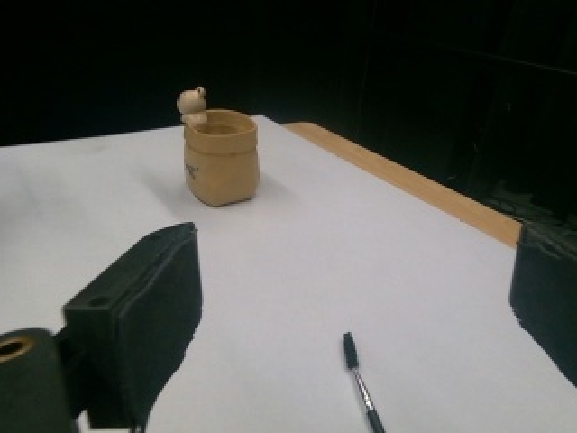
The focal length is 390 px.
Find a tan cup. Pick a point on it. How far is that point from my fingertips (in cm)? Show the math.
Where the fingertips would meet: at (351, 239), depth ≈ 11.2 cm
Tan cup: at (220, 141), depth ≈ 36.3 cm
Forward = object depth − fingertip depth = 36.3 − 11.2 = 25.1 cm
Right of the fingertips ≈ -10.1 cm
Down from the fingertips ≈ -7.5 cm
Distance = √(forward² + right² + down²) = √(25.1² + (-10.1)² + (-7.5)²) = 28.1 cm
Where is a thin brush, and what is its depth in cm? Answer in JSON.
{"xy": [348, 345], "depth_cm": 25.3}
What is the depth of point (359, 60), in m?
1.468
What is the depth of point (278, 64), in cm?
127.1
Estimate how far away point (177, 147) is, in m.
0.520
